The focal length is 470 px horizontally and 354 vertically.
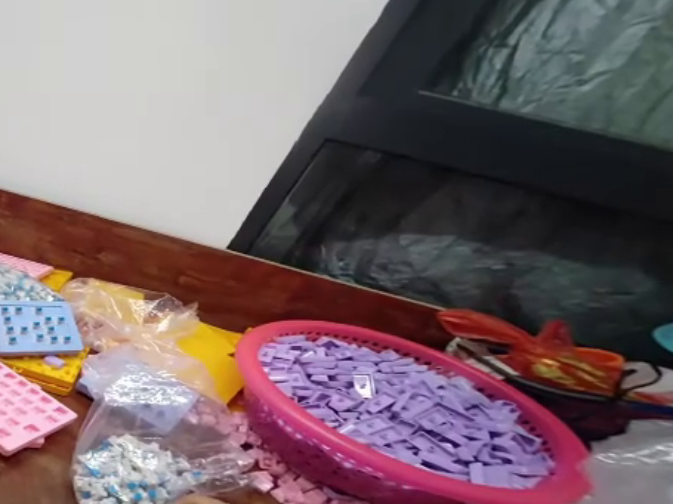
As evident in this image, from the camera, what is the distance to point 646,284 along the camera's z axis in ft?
3.570

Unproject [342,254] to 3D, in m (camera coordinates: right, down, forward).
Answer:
(0.014, 0.003, 1.028)

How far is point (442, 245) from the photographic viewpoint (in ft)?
3.295

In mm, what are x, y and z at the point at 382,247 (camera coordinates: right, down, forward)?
(71, -10, 1006)

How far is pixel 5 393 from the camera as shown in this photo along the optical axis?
0.385 meters

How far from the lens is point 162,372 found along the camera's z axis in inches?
16.07

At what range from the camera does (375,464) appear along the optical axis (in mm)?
476

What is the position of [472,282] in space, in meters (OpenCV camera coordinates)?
(0.201, 0.074, 1.032)

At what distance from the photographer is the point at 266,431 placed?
55.1 centimetres

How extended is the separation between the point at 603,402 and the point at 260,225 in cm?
50.1

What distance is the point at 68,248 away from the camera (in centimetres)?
72.6

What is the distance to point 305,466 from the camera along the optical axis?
20.28 inches

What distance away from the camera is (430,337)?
0.920 m

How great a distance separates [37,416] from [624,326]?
1.007m

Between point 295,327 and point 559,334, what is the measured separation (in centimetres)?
38.6
